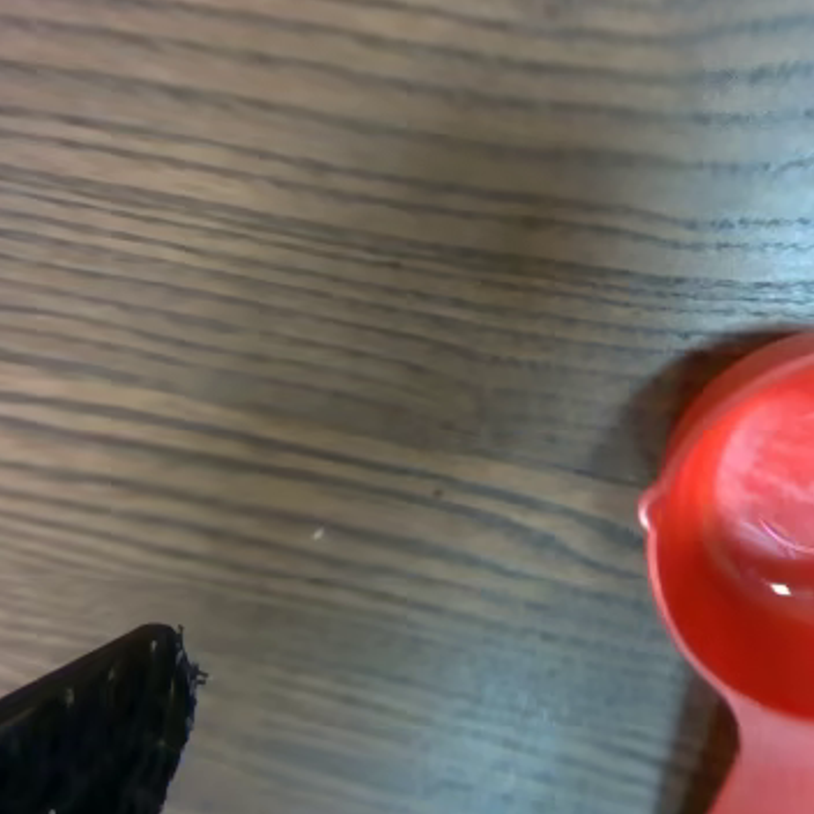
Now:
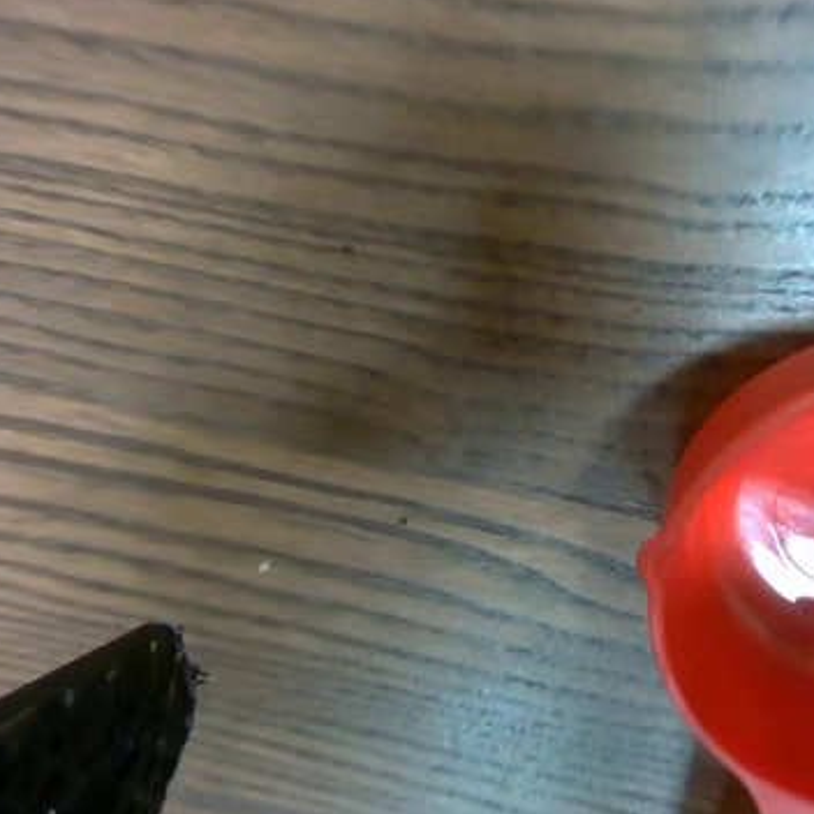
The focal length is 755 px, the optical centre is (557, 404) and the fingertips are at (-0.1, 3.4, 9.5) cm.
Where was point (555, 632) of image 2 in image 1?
[567, 589]
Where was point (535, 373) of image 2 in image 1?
[551, 367]
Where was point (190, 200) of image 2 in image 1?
[264, 223]
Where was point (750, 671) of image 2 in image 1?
[731, 613]
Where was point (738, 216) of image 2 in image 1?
[719, 237]
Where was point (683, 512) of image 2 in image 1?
[673, 473]
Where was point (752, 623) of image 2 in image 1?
[734, 575]
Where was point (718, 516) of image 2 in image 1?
[703, 481]
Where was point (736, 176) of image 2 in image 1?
[717, 205]
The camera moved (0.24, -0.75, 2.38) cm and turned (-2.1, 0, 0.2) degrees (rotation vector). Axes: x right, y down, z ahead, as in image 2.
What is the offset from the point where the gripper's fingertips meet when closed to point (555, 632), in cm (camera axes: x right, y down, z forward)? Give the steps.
Same point in image 1: (567, 589)
Lens distortion: small
Without the rotation = (567, 589) rotated by (2.1, 0, -0.2) degrees = (568, 560)
Shift in y = 560 - 632 = -72 px
Pixels from centre = 560 - 404 = 156 px
Depth = (focal length * move down - pixels from centre * move ahead) / shift = (755 * (-0.75) - 156 * 2.38) / (-72) = (-566.25 - 371.28) / (-72) = -937.53 / (-72) = 13.0 cm
Right of the camera = (x - centre x) * depth / focal length = (555 - 557) * 13.0 / 755 = 0.0 cm
Down from the camera = (y - centre y) * depth / focal length = (632 - 404) * 13.0 / 755 = 3.9 cm
From the fingertips = (right, down, depth) - fingertips = (0.0, 3.9, 13.0) - (-0.1, 3.4, 9.5) = (0.1, 0.5, 3.5) cm
Between the fingers? no
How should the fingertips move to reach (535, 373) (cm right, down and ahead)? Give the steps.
Same point in image 1: (551, 367)
Lens distortion: small
Without the rotation = (551, 367) rotated by (2.1, 0, -0.2) degrees = (551, 339)
Shift in y = 339 - 373 = -34 px
Pixels from centre = 339 - 404 = -65 px
Depth = (focal length * move down - pixels from centre * move ahead) / shift = (755 * (-0.75) - (-65) * 2.38) / (-34) = (-566.25 - (-154.7)) / (-34) = -411.55 / (-34) = 12.1 cm
Right of the camera = (x - centre x) * depth / focal length = (535 - 557) * 12.1 / 755 = -0.4 cm
Down from the camera = (y - centre y) * depth / focal length = (373 - 404) * 12.1 / 755 = -0.5 cm
From the fingertips = (right, down, depth) - fingertips = (-0.4, -0.5, 12.1) - (-0.1, 3.4, 9.5) = (-0.3, -3.9, 2.6) cm
Between the fingers? no
